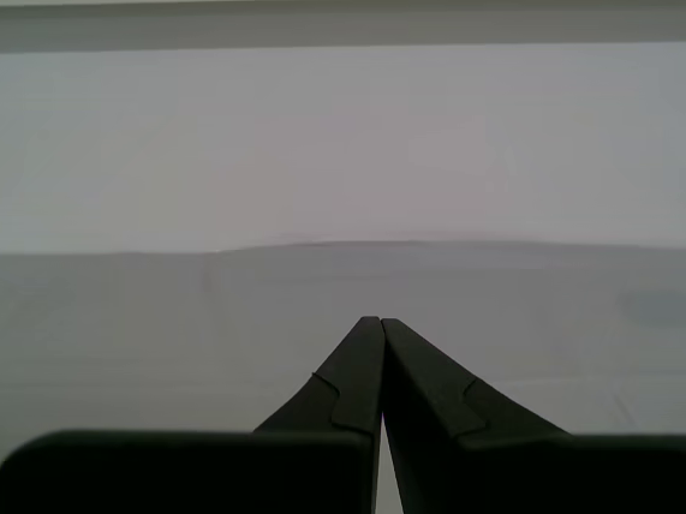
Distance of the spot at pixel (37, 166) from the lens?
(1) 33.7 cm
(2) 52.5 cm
2
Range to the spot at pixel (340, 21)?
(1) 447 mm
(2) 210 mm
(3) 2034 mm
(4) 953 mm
1
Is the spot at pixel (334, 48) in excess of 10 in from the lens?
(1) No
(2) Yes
2
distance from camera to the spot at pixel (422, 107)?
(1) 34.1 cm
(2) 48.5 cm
2
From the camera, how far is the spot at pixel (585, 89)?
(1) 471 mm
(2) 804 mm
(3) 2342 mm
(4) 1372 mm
1
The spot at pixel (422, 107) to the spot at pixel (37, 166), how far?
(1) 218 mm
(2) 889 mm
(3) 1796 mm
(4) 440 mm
4
